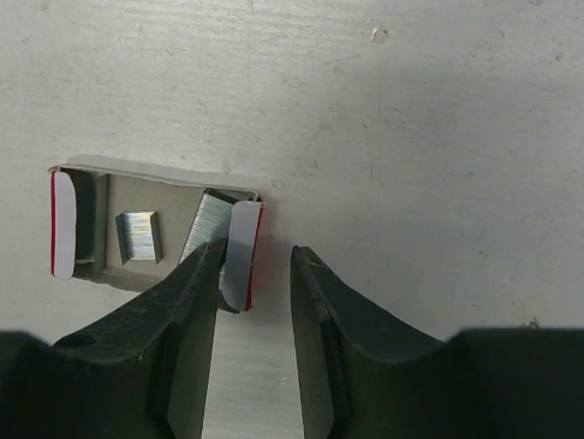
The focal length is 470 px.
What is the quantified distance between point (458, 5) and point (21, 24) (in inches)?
5.31

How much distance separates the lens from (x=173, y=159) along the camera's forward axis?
15.3cm

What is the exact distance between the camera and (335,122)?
0.145m

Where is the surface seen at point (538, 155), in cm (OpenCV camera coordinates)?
(7.3, -1.9, 14.4)

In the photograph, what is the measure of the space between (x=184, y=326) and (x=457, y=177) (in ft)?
0.327

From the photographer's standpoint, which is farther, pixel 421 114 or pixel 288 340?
pixel 288 340

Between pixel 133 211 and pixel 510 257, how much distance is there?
4.87 inches

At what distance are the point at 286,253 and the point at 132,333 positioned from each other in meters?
0.086

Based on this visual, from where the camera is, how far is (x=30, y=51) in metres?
0.145

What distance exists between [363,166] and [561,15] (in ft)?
0.224

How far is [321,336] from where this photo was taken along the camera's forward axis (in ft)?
0.265

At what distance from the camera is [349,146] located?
0.483 ft

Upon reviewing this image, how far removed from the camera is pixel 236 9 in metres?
0.138

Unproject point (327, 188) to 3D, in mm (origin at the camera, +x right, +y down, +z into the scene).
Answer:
(11, -10, 151)

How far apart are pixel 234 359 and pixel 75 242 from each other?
0.228ft

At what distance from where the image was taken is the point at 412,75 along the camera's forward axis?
0.140 metres

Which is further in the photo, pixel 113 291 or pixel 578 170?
pixel 113 291

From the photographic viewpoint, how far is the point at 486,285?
0.157m

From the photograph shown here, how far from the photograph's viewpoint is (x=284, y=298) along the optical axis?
16.4 centimetres

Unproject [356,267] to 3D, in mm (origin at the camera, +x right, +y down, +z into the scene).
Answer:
(21, 16, 159)
